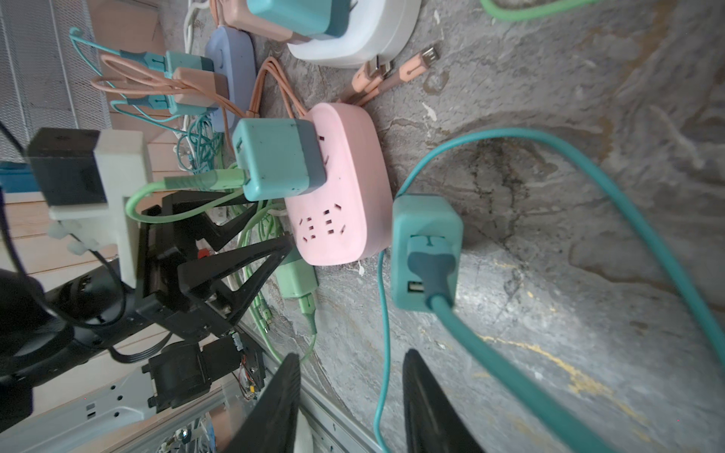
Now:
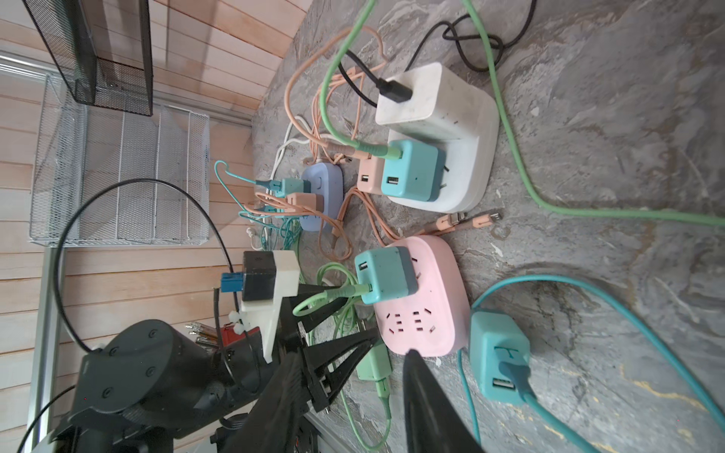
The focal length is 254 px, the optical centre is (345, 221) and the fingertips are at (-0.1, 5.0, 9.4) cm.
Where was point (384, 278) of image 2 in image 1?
[267, 160]
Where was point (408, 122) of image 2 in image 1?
out of view
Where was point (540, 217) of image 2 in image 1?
[491, 42]
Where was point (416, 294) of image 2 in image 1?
[325, 186]
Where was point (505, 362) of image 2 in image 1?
[418, 252]
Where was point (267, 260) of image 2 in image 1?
[80, 141]
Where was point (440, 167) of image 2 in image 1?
out of view
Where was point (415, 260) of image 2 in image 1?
[322, 138]
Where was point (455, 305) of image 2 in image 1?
[369, 194]
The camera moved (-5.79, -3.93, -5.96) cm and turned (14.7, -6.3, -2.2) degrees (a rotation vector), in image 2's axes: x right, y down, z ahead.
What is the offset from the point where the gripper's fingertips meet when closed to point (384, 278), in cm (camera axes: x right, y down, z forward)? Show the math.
Match in image 1: (267, 160)
Lens distortion: small
Corrected for the turn = (267, 160) rotated by (-14.7, 6.3, 2.2) degrees = (300, 225)
Disparity in x = 300 - 384 = -84 px
Pixels from centre = 300 - 345 = -45 px
Depth = (focal length × move right - pixels from centre × move ahead) / disparity = (254 × (-5.79) - (-45) × (-5.96)) / (-84) = (-1470.66 - 268.2) / (-84) = -1738.86 / (-84) = 20.7 cm
Right of the camera ≈ 3.2 cm
Down from the camera ≈ 4.3 cm
Offset = (right, down, depth) - fingertips = (3.2, 4.3, 20.7) - (-0.1, 5.0, 9.4) = (3.3, -0.7, 11.3) cm
Between the fingers? no
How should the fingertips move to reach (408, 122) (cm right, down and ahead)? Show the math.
Match in image 1: out of view, so can't triangulate
Depth ≈ 16.8 cm
Right of the camera ≈ 4.1 cm
Down from the camera ≈ -6.2 cm
Offset = (right, down, depth) - fingertips = (4.1, -6.2, 16.8) - (-0.1, 5.0, 9.4) = (4.2, -11.2, 7.4) cm
Between the fingers? no
